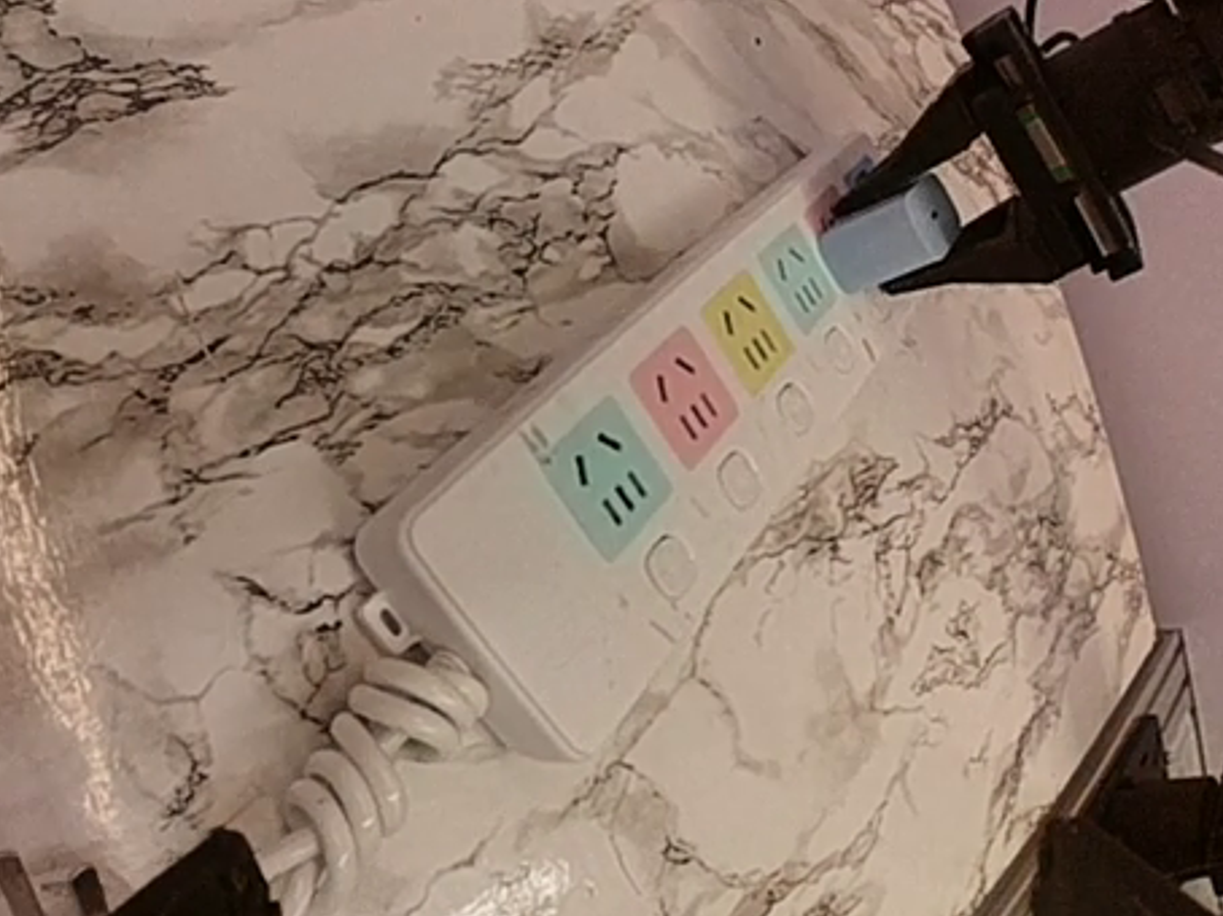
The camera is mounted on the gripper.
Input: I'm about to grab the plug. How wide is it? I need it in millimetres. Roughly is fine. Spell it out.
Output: Twenty-nine millimetres.
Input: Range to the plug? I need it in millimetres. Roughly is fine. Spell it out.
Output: Three hundred twenty-nine millimetres.
